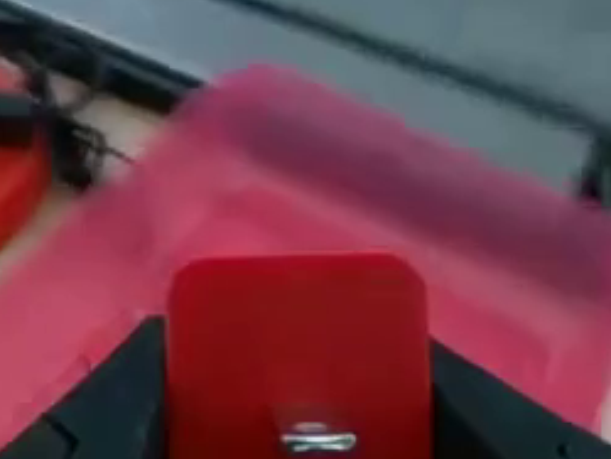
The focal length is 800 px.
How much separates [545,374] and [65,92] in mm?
267

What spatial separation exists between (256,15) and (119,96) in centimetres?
177.8

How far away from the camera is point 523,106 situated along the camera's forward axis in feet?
6.61

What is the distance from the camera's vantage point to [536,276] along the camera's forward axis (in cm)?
35.8

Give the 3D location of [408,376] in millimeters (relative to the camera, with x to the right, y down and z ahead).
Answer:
(10, 15, 85)

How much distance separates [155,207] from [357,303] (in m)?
0.26

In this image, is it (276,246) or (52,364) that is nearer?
(52,364)

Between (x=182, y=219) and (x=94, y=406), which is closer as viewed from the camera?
(x=94, y=406)

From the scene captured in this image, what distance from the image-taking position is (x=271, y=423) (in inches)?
3.29

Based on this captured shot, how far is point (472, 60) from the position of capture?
211.3 cm

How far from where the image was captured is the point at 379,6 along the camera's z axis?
2.23m

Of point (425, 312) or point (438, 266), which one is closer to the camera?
point (425, 312)

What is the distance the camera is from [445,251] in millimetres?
375

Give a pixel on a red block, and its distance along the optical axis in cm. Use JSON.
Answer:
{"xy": [300, 455], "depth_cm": 8.4}

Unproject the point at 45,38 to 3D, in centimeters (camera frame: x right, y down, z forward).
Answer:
(-14.2, -10.5, 42.0)

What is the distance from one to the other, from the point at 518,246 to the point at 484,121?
5.424 feet

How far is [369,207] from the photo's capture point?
1.264 ft

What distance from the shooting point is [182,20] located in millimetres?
2057
